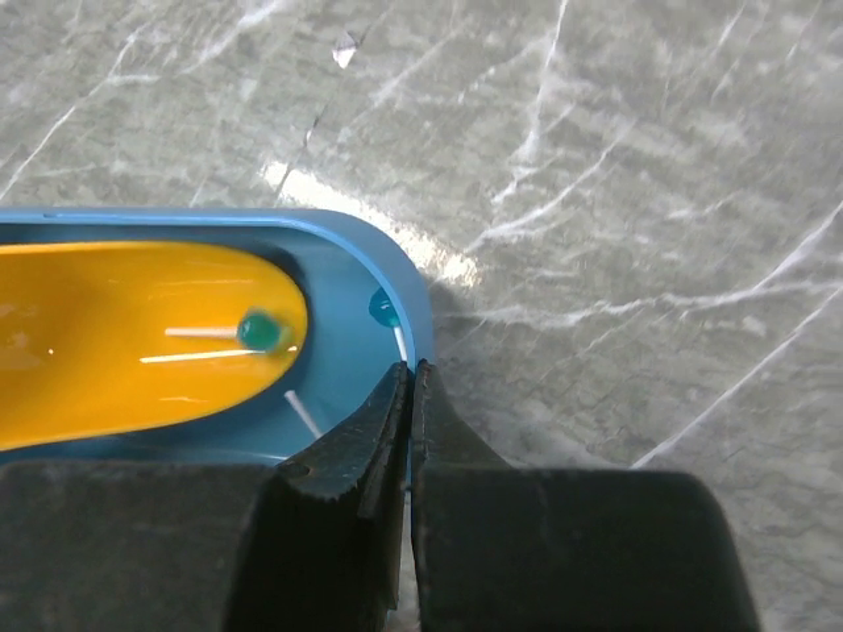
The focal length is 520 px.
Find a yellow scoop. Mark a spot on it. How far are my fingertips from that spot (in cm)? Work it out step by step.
Where the fingertips would meet: pixel (412, 377), depth ≈ 14.9 cm
Yellow scoop: pixel (92, 368), depth ≈ 17.1 cm
Forward = object depth - fingertip depth = 17.1 - 14.9 = 2.2 cm
Right of the fingertips ≈ -10.7 cm
Down from the fingertips ≈ 0.0 cm
Total distance = √(forward² + right² + down²) = √(2.2² + (-10.7)² + 0.0²) = 10.9 cm
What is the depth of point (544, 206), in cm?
20.9
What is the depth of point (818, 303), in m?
0.188
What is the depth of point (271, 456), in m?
0.197
